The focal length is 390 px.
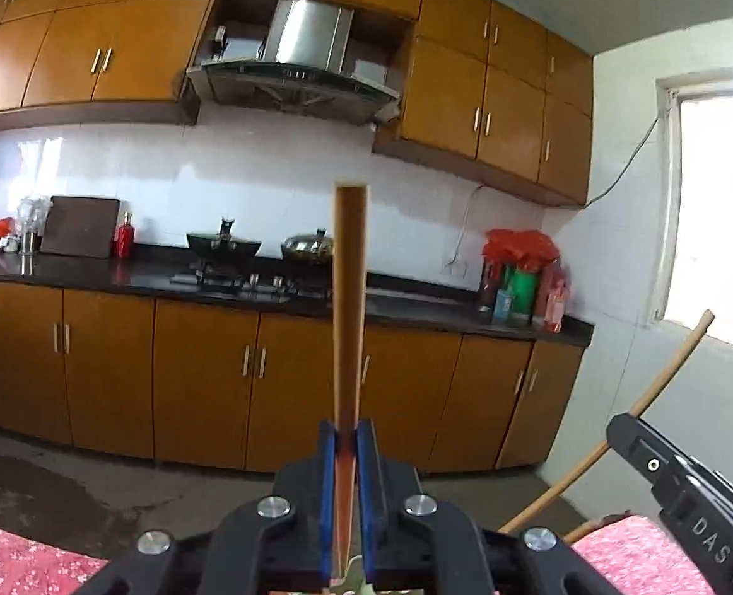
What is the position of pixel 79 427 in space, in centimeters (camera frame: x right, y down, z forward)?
(-116.9, 50.2, 119.4)

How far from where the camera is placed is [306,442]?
4.816ft

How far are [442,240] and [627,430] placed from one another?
2.003 meters

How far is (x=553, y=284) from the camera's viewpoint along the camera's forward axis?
6.071 feet

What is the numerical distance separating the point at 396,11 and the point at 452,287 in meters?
1.504

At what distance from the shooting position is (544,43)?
65.30 inches

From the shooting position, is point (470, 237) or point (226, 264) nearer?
point (226, 264)

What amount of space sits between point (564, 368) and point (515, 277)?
559 mm

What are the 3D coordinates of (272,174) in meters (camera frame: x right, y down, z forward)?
(-0.452, -0.612, 1.811)

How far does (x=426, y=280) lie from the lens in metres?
2.112

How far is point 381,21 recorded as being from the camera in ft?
5.054

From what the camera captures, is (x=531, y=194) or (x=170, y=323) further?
(x=531, y=194)

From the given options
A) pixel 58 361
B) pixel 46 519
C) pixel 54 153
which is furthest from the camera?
pixel 54 153

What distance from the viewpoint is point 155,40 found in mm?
1200

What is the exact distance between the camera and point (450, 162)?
1830mm

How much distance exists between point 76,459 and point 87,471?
0.112m

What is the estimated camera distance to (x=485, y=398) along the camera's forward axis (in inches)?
64.84
